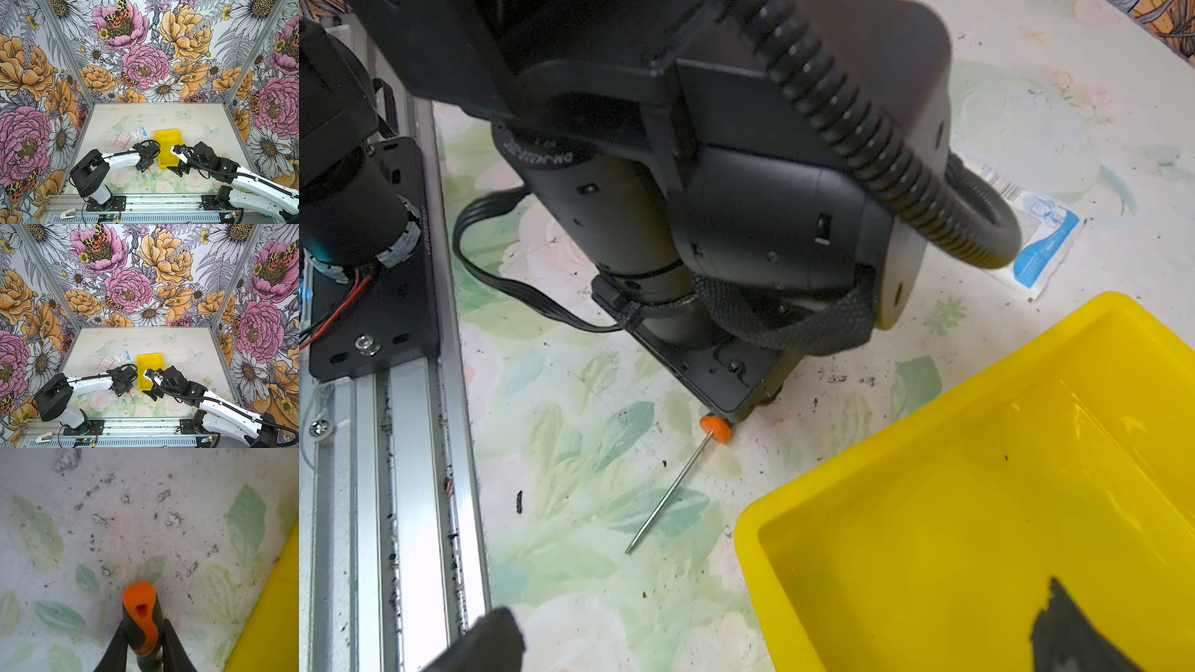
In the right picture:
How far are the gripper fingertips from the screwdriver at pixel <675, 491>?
Approximately 211 mm.
